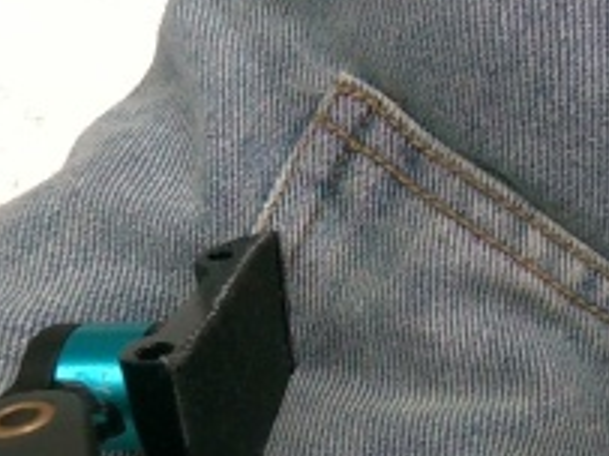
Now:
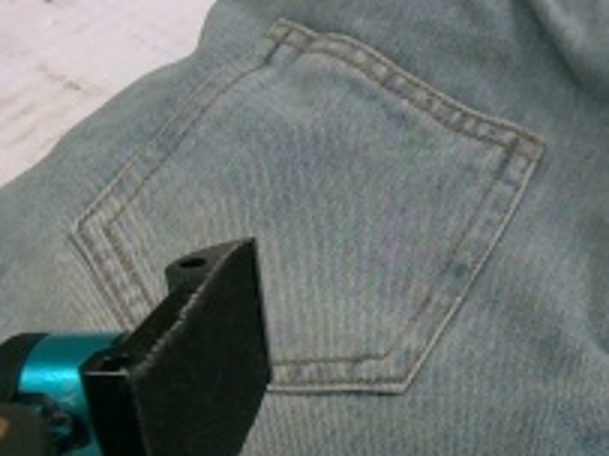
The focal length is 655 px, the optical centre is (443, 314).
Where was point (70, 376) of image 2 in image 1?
on the gripper
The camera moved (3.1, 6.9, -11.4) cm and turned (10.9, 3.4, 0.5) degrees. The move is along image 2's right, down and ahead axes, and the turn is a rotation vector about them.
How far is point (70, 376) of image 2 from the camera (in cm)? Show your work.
In image 1: it moves with the camera, so can't triangulate
Estimated depth ≈ 7.9 cm
